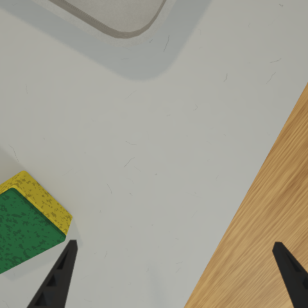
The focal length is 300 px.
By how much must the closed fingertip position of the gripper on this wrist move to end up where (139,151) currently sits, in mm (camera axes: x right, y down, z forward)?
(-22, -44, 114)

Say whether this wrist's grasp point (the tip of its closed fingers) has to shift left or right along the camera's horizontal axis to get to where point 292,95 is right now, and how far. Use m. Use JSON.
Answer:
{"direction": "right", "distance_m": 0.094}

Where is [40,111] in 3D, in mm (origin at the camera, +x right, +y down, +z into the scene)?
(-89, -33, 232)

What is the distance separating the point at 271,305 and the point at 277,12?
0.322 metres

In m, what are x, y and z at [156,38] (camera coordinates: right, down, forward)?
(0.002, -0.079, 0.206)

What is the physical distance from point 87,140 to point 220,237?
0.536ft

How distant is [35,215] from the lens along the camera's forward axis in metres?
0.244

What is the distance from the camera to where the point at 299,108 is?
0.766ft

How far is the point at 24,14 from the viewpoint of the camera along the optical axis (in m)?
0.197

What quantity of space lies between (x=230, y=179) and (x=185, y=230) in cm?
7.1

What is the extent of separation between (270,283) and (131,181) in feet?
0.676

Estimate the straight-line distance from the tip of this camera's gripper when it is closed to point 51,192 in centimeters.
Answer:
17.1

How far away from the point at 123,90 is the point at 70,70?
1.61 inches

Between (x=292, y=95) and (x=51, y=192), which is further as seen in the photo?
(x=51, y=192)

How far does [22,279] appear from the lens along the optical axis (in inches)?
13.13

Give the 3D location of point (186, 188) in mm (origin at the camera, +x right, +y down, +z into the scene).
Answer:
(30, 31, 271)

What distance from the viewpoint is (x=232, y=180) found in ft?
0.876

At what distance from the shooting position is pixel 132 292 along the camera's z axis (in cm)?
34.6

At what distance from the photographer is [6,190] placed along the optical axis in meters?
0.237

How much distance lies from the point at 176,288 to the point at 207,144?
18.7 cm

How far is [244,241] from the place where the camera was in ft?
1.003

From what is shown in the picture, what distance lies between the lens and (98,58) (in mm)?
212
